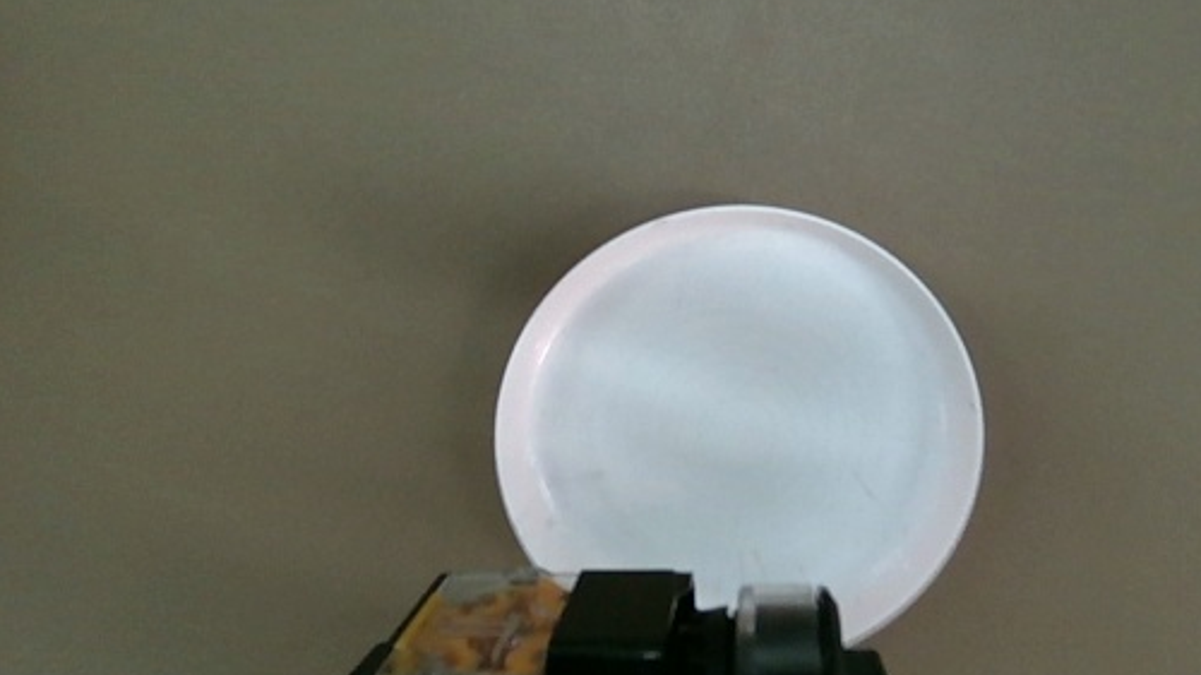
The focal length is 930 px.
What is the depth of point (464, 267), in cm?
35.8
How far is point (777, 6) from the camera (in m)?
0.334
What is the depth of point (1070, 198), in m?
0.348
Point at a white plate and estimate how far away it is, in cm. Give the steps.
Location: (743, 399)
Edges: (511, 353), (981, 463)
Apparent size = √((981 − 511)² + (463 − 353)²) = 483 px
Real size ≈ 18.3 cm
Distance = focal length × real size ÷ apparent size = 930 × 18.3 ÷ 483 = 35.2 cm
